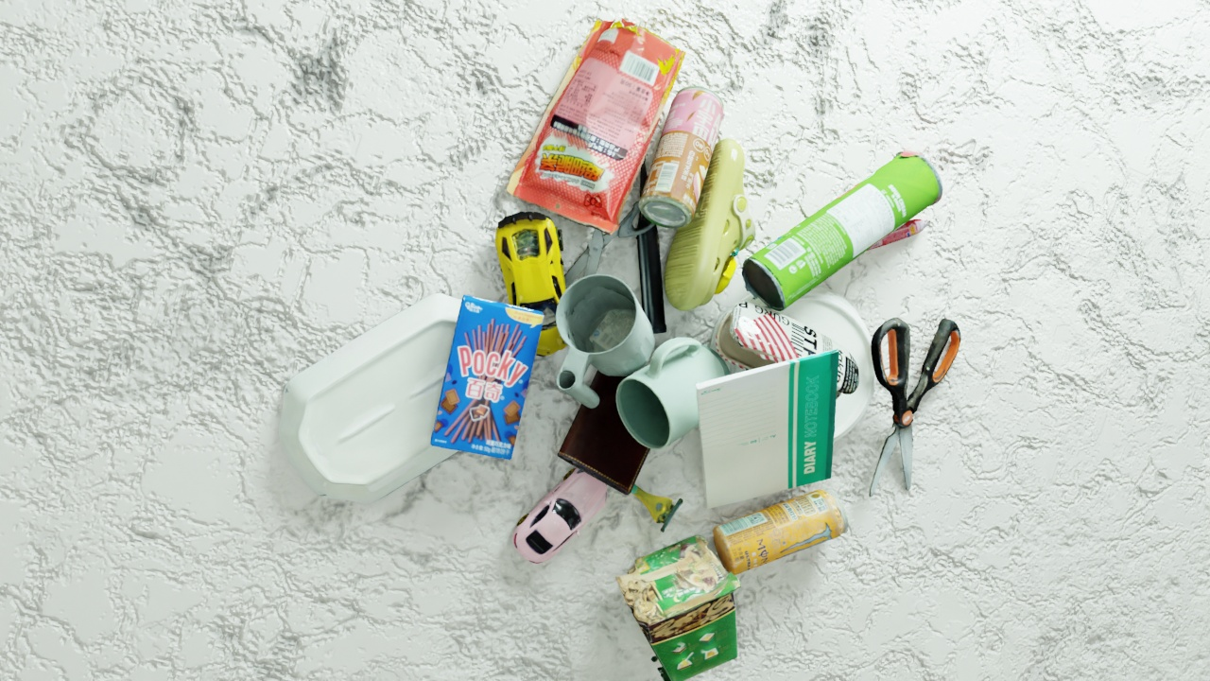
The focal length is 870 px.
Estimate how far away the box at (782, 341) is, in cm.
93.6
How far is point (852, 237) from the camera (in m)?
0.912
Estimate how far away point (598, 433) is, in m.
0.939
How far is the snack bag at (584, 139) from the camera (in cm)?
90.2
